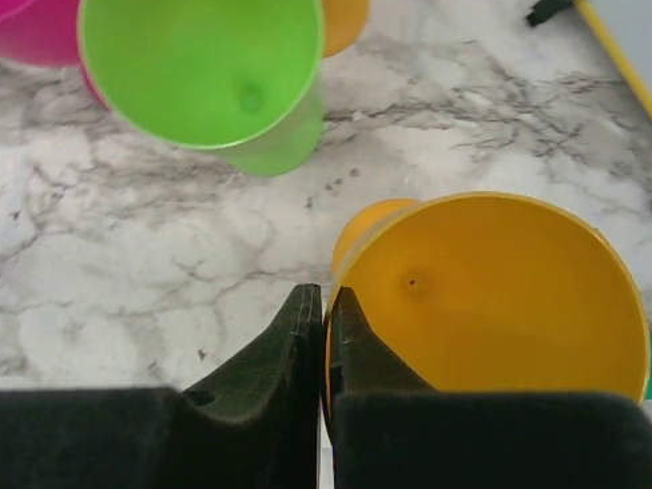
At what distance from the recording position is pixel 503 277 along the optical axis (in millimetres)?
177

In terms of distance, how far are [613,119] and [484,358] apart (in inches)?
9.65

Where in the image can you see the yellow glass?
(505, 295)

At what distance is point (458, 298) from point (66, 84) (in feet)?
0.976

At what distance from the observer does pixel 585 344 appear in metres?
0.153

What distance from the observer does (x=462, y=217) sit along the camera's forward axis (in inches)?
6.44

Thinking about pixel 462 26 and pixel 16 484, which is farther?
pixel 462 26

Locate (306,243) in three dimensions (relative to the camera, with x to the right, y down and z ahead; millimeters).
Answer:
(-12, -1, 348)

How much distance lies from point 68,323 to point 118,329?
33 millimetres

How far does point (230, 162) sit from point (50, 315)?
158 mm

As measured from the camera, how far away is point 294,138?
341mm

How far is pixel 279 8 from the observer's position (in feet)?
0.678

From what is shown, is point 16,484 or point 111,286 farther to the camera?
point 111,286

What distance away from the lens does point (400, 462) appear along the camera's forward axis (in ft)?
0.100

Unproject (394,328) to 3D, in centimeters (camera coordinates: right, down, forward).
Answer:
(2.6, 3.1, 19.6)

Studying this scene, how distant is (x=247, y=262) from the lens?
0.350 metres

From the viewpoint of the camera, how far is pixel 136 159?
0.348m
